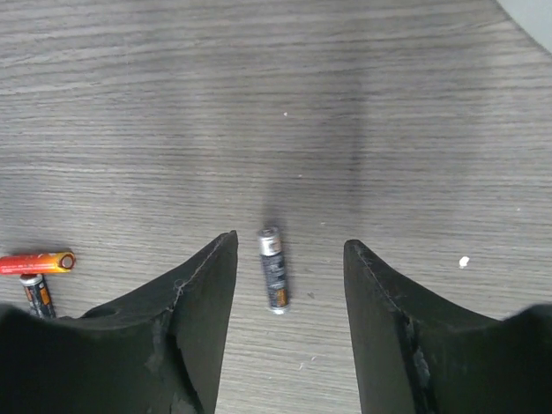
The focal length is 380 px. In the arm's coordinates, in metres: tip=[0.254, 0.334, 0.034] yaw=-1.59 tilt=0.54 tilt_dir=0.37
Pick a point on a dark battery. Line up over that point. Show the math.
Dark battery: at (270, 237)
Spot straight below the gripper: (300, 225)
Error right in the picture ≈ -0.013 m
Error up in the picture ≈ -0.005 m
Picture right, in the arm's axes = (cos(yaw), sin(yaw)) = (cos(-1.59), sin(-1.59)) = (-0.019, -1.000)
Picture up, in the arm's axes = (-sin(yaw), cos(yaw)) = (1.000, -0.019)
Move = error right × picture right + error up × picture up = -0.013 × (-0.019, -1.000) + (-0.005) × (1.000, -0.019) = (-0.005, 0.013) m
New position = tip + move = (0.254, 0.334) + (-0.005, 0.013) = (0.249, 0.347) m
Length of the move = √((-0.005)² + 0.013²) = 0.014 m
Lined up before the move (within 0.02 m)? 0.014 < 0.02, so yes
